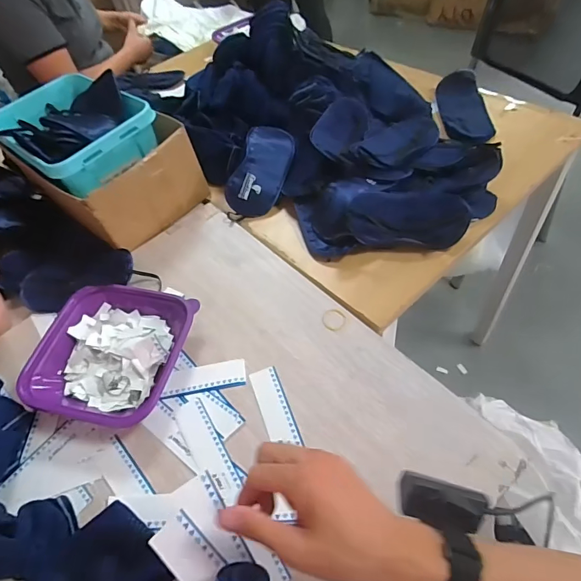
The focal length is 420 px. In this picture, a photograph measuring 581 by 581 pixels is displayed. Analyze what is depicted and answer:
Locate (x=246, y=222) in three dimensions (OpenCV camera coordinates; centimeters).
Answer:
(-7.4, -11.5, 71.5)

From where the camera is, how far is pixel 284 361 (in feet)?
1.783

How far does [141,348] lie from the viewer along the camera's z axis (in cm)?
50.2

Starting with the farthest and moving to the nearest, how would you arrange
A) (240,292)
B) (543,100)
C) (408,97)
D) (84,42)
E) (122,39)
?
(543,100)
(122,39)
(84,42)
(408,97)
(240,292)

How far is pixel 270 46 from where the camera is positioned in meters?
0.783

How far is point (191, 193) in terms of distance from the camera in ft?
2.417

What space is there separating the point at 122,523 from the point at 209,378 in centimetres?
18.3

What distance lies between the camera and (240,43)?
829mm

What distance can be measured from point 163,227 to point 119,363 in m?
0.272

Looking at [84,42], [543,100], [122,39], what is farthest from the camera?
[543,100]

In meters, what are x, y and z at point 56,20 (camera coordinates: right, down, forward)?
(-0.614, -0.707, 1.100)

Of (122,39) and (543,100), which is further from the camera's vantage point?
(543,100)

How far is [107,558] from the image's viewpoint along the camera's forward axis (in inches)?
16.04

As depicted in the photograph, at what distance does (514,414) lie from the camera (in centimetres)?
90.2

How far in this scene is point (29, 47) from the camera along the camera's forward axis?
3.508ft

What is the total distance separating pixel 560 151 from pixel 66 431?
88.7 cm

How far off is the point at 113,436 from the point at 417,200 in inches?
20.93

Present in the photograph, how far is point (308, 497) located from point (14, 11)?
4.210 ft

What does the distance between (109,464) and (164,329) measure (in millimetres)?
177

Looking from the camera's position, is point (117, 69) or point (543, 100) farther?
point (543, 100)

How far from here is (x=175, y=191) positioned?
70.9cm

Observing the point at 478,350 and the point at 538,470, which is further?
the point at 478,350

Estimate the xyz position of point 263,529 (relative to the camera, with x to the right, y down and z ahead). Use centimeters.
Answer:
(-1.9, 16.9, 29.8)
